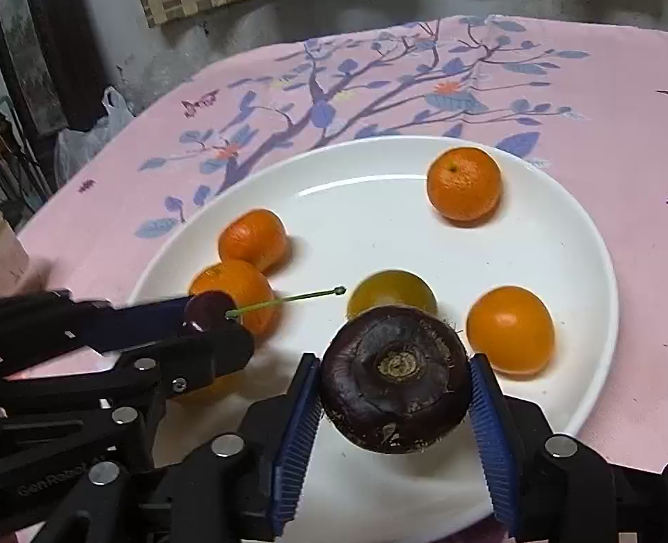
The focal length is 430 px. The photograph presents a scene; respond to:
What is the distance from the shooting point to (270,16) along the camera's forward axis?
1045 mm

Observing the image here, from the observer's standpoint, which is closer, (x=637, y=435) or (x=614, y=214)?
(x=637, y=435)

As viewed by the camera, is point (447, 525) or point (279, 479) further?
point (447, 525)

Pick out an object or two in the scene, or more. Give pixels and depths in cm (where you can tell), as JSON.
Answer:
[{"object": "dark brown water chestnut", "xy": [395, 380]}, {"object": "plate", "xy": [568, 229], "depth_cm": 19.3}]

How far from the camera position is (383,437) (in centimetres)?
10.3

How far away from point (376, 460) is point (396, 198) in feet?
0.549

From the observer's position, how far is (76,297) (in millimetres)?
317

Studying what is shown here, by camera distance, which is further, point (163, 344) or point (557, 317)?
point (557, 317)

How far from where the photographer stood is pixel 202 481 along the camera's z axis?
7.1 cm

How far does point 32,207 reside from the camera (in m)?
1.811

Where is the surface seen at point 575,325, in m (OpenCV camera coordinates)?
(0.104, 0.024, 0.164)

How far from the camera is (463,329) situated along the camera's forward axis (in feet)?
0.637

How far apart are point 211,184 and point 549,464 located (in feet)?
1.191

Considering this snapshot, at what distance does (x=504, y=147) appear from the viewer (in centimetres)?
29.9

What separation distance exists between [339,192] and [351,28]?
0.920 m

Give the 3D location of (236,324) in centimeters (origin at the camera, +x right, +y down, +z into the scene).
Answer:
(-3.8, 2.0, 16.3)

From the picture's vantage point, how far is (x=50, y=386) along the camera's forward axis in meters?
0.099

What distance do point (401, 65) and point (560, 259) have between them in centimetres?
35.3
